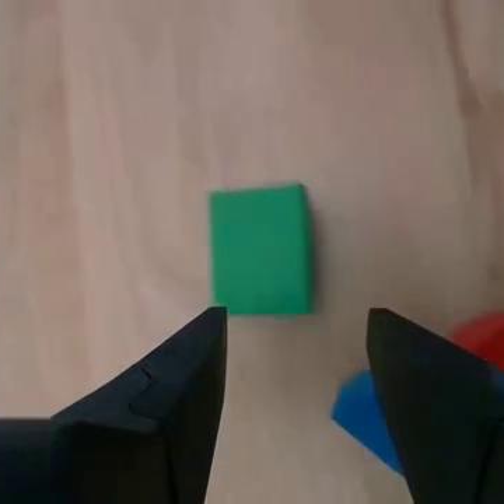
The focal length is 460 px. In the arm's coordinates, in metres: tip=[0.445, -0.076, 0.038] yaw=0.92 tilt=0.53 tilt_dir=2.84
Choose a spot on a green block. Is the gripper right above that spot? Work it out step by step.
Green block: pixel (259, 249)
Where the gripper would land: (311, 331)
Error right in the image: about -0.012 m
Error up in the image: about 0.025 m
Image right, in the arm's axes = (cos(yaw), sin(yaw)) = (cos(0.92), sin(0.92)) = (0.606, 0.796)
Image up, in the arm's axes = (-sin(yaw), cos(yaw)) = (-0.796, 0.606)
Move = error right * image right + error up * image up = -0.012 * (0.606, 0.796) + 0.025 * (-0.796, 0.606) = (-0.027, 0.006) m
New position = tip + move = (0.445, -0.076) + (-0.027, 0.006) = (0.418, -0.070) m
Length of the move = sqrt((-0.027)^2 + 0.006^2) = 0.028 m
Lined up (within 0.02 m)? 0.028 >= 0.02, so no
